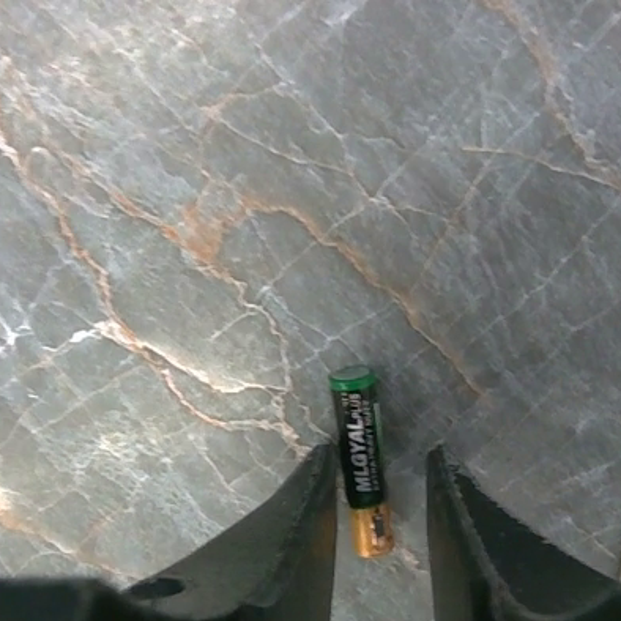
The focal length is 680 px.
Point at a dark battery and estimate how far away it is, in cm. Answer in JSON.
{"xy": [352, 385], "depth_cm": 14.2}
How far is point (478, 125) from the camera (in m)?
0.130
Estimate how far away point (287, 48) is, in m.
0.125
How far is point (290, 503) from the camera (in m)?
0.107
